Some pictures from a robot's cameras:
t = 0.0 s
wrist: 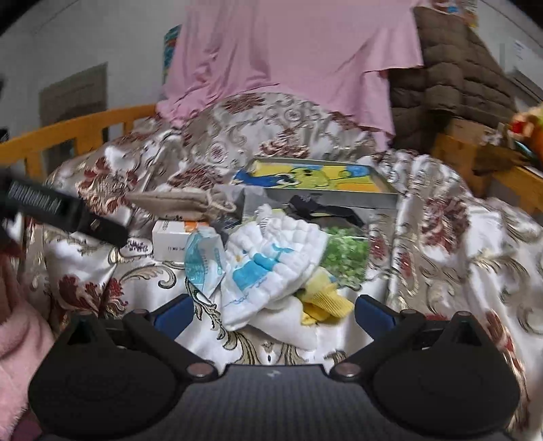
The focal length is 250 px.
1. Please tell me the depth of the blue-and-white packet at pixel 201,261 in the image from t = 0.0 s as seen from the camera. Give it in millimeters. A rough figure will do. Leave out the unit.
279
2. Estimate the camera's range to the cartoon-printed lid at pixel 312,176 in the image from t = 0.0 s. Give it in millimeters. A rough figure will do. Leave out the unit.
659
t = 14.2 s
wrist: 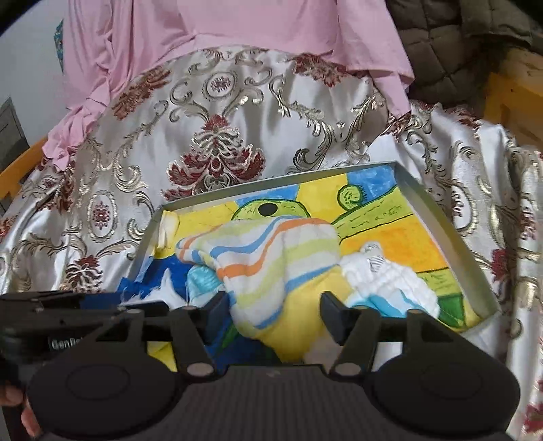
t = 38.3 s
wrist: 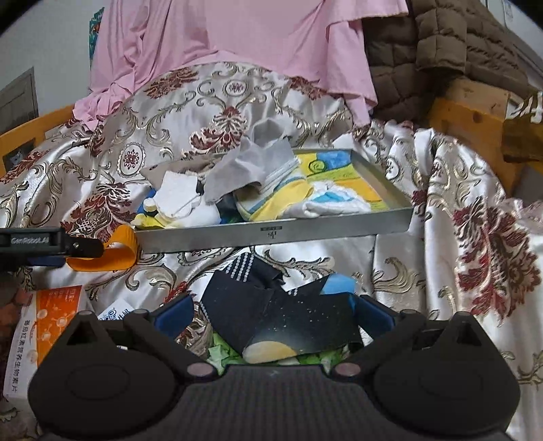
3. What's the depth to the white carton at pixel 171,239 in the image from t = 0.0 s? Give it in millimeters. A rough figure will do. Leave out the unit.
306
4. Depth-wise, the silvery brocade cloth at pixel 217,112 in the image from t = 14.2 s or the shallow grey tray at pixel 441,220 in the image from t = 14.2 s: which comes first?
shallow grey tray
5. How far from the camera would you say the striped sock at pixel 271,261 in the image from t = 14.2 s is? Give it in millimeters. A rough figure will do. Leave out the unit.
195
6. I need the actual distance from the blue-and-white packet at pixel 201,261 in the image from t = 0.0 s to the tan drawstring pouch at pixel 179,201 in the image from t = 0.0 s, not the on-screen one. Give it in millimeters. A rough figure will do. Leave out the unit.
94
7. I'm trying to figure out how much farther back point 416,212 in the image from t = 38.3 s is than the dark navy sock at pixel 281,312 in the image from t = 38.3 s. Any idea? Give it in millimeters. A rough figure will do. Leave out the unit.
162
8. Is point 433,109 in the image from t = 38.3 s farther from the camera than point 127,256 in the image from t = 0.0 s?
yes
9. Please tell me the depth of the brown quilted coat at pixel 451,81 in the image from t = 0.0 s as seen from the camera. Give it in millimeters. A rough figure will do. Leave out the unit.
519
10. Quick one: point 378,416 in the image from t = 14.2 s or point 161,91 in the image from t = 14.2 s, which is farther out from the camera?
point 161,91 in the image from t = 14.2 s
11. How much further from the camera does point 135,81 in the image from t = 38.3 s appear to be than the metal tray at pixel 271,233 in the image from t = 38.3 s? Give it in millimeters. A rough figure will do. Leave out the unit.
427
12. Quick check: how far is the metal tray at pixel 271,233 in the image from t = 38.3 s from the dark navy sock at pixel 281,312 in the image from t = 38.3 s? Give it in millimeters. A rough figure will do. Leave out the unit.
142
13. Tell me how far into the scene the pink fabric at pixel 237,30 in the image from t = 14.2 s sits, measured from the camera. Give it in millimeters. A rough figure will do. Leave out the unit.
533
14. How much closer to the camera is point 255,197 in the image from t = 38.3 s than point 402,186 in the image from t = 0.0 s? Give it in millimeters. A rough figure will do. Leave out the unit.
246
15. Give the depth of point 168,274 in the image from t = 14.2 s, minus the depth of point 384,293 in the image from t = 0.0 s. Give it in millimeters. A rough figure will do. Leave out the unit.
-39
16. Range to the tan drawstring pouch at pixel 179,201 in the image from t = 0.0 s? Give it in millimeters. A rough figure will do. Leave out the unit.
318
